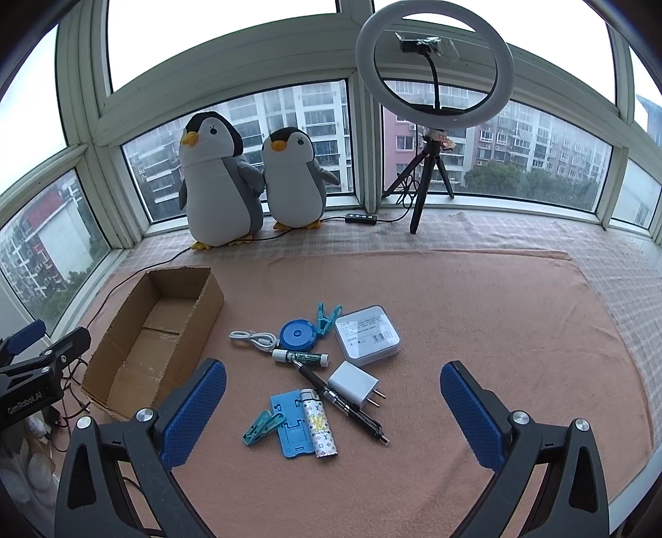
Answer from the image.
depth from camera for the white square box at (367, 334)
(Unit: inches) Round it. 12
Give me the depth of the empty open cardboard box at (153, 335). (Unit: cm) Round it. 35
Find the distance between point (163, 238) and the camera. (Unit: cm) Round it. 61
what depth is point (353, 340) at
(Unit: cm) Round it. 30
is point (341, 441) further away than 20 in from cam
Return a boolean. false
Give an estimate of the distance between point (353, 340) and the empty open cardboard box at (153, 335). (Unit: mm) 333
